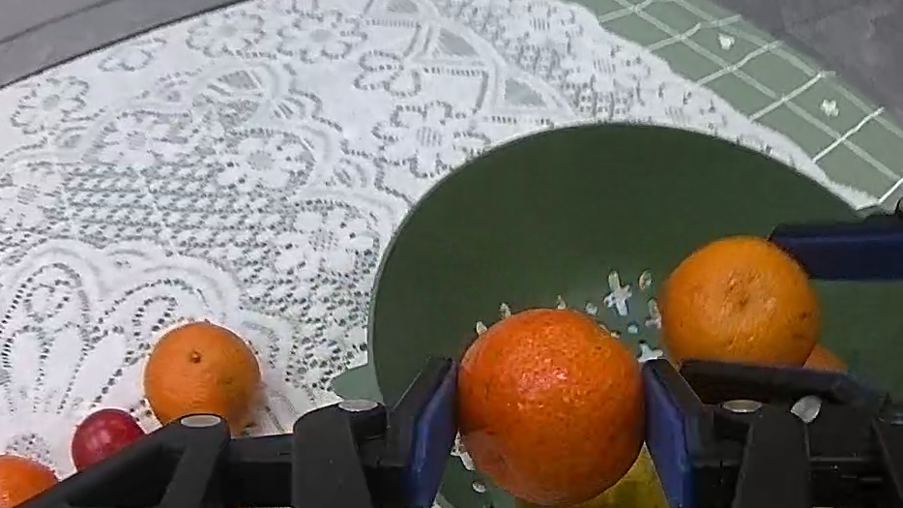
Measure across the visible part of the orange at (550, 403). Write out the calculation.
Actual span ≈ 4.0 cm
Edge pixels: (550, 309), (550, 504)
Apparent span = 504 − 309 = 195 px
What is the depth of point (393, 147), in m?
0.399
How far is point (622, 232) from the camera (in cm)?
32.0
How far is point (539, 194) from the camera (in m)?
0.293
